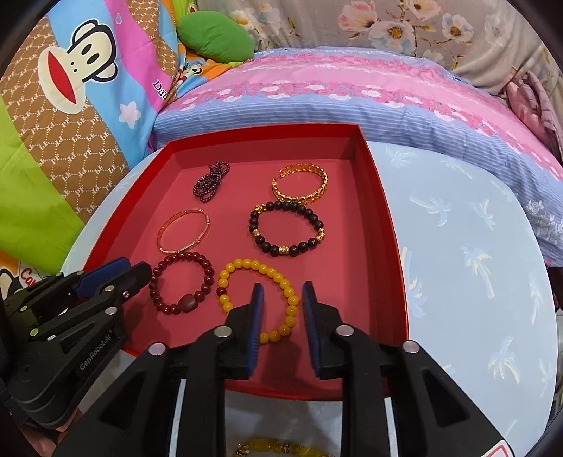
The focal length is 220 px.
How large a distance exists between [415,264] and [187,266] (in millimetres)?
194

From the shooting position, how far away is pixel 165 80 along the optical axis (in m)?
0.382

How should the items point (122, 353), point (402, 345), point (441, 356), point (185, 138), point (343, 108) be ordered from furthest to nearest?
1. point (343, 108)
2. point (185, 138)
3. point (122, 353)
4. point (441, 356)
5. point (402, 345)

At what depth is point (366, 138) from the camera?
292mm

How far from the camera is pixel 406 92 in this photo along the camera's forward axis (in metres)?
0.327

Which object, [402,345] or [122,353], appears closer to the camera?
[402,345]

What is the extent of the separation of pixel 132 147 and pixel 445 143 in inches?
21.83

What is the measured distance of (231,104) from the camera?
0.327 meters

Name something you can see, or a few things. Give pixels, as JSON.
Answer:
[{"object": "yellow bracelet", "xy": [292, 300]}]

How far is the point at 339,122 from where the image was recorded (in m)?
0.294

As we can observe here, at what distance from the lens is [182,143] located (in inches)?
9.61

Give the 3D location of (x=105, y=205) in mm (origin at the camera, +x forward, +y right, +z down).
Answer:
(268, -289, -50)

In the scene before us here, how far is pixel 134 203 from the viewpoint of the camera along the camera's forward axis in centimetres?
19.6

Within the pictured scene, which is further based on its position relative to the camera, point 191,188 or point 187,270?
point 191,188

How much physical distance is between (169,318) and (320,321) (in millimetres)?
128

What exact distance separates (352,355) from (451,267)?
0.479 feet

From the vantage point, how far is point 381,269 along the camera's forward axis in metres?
0.131

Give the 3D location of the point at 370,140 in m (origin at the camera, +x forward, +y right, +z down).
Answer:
(0.292, 0.134, -0.147)
